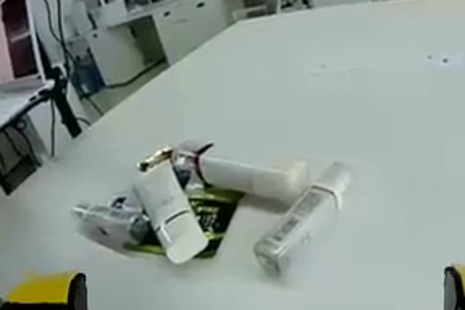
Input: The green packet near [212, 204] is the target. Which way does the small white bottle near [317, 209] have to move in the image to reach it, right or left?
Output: left
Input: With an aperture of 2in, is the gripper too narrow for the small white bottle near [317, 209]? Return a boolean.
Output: false
